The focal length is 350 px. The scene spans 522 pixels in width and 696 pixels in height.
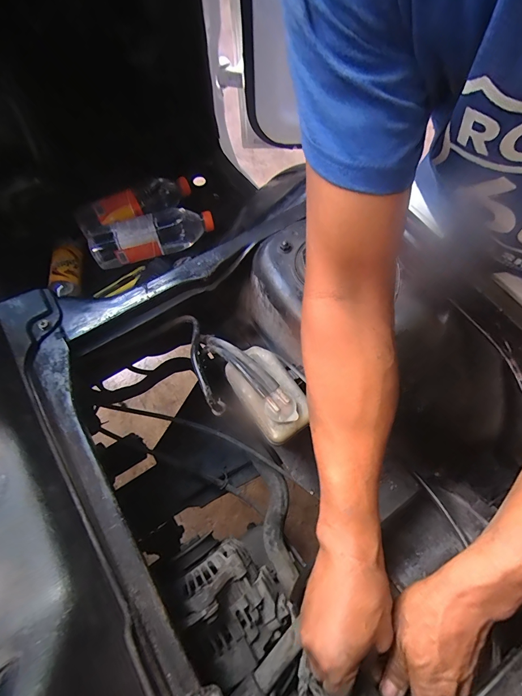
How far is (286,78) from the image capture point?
0.784 m

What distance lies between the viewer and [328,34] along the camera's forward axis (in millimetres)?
194

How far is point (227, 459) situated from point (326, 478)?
0.365 meters

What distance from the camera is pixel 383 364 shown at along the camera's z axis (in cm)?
30.2

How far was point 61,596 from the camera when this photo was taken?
0.850 ft

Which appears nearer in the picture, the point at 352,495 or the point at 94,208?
the point at 352,495

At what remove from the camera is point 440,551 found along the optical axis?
0.374 metres

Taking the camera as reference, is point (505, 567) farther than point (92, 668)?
Yes

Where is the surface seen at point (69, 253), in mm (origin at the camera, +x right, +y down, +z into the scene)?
(-367, -181, 667)

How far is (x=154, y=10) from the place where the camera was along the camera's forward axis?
697mm

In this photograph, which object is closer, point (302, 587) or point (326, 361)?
point (326, 361)

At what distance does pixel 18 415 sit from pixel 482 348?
1.762 ft

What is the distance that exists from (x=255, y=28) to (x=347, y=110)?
69.9cm

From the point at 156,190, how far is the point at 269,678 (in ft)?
2.685

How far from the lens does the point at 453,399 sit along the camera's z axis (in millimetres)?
484

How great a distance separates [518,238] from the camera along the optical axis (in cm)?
27.6

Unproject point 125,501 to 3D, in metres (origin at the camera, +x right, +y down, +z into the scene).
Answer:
(-0.250, 0.282, 0.642)

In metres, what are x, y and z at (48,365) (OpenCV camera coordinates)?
(-0.242, 0.020, 0.397)

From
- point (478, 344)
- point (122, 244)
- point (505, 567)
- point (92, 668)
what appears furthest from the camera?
point (122, 244)

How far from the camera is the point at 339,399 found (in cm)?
30.4

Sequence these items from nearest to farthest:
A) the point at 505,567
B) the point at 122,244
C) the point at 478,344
1. the point at 505,567
2. the point at 478,344
3. the point at 122,244

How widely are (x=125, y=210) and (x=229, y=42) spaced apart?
0.445 metres

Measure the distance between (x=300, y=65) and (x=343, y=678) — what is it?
458mm
